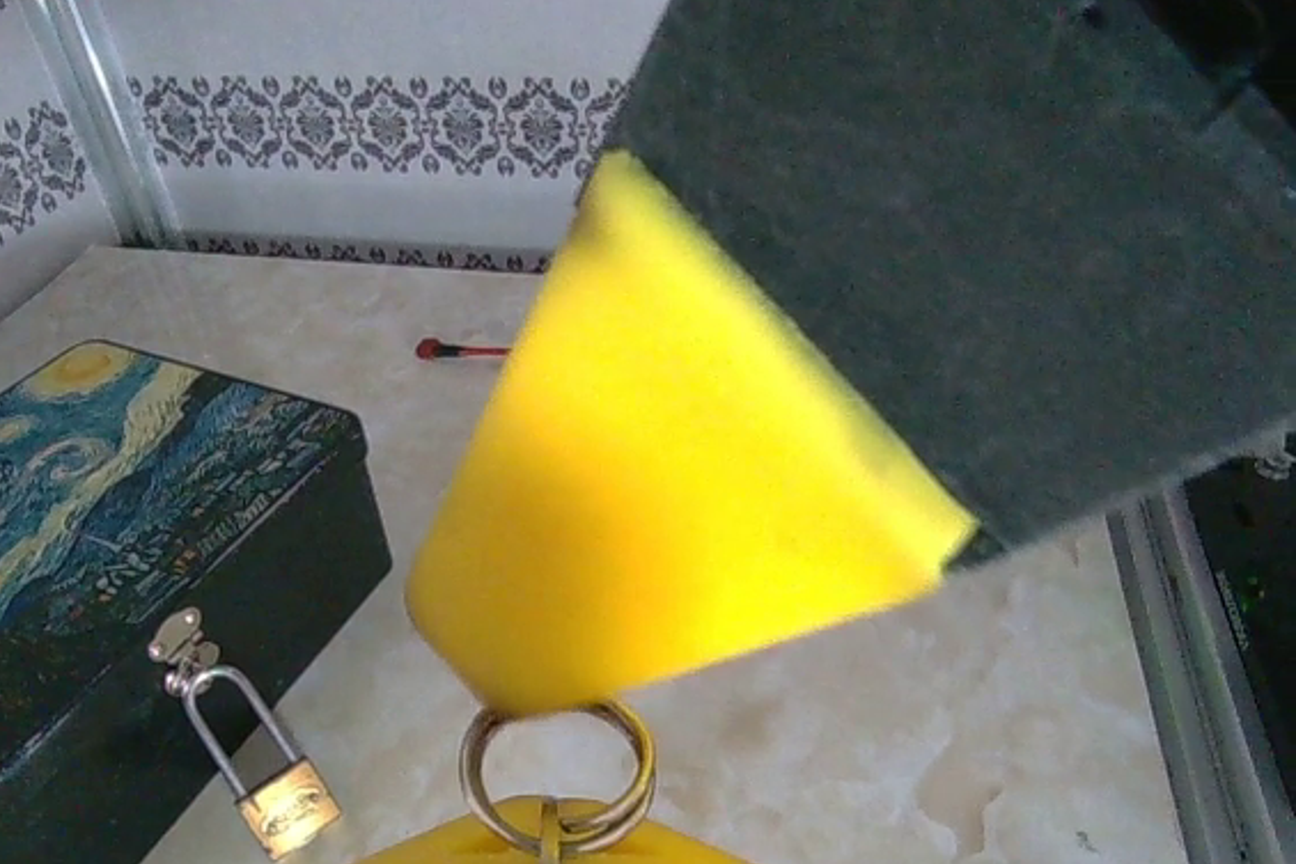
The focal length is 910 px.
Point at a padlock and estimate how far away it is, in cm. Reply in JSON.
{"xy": [290, 807], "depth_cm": 32.5}
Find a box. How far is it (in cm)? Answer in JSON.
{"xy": [14, 757], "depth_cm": 27.0}
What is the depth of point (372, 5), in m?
0.612
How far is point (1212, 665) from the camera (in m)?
0.355
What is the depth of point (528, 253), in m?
0.708
